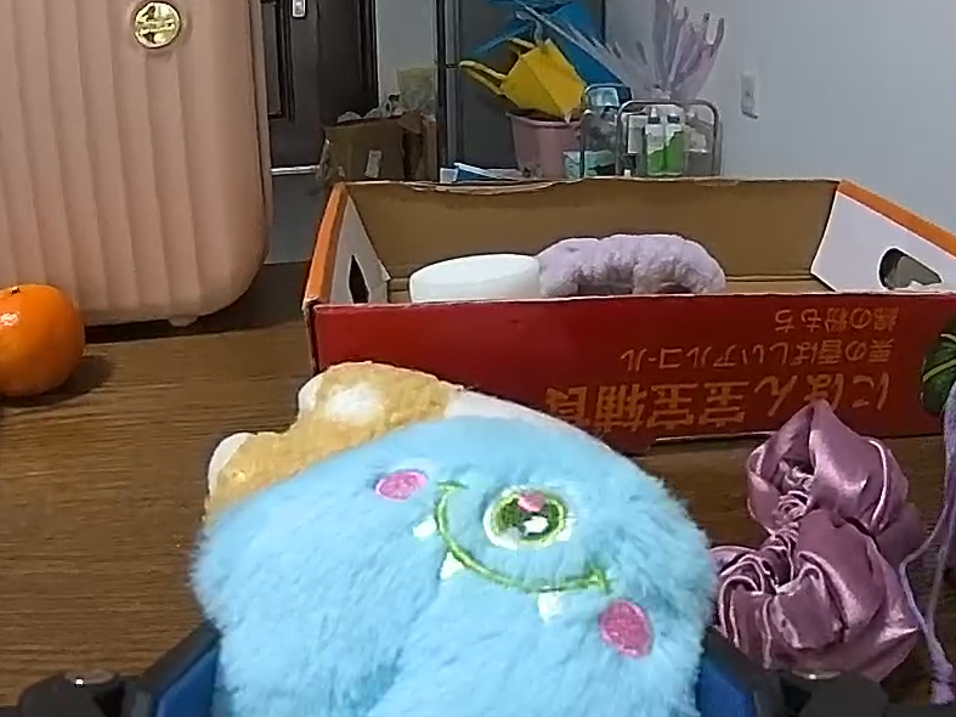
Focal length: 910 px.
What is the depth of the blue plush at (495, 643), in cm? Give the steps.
Actual span ~ 7.2 cm
Endpoints: (218, 642), (703, 645)
Apparent span = sqrt((703 - 218)**2 + (645 - 642)**2) = 485 px
Depth = focal length * actual span / apparent span = 910 * 7.2 / 485 = 13.5 cm
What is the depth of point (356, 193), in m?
0.537
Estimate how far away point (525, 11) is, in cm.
253.9
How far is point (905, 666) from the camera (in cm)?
24.6
